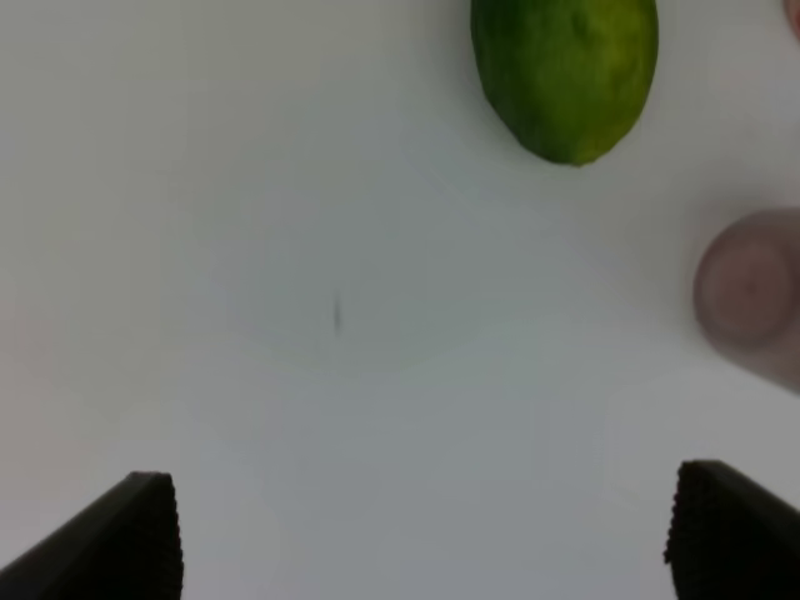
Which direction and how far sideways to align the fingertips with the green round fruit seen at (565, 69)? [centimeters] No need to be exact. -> right by 5 centimeters
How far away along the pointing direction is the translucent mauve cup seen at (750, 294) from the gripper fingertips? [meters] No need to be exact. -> 0.14 meters
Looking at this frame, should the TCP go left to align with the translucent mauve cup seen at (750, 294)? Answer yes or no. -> no
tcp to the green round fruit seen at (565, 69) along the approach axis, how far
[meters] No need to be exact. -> 0.15 meters
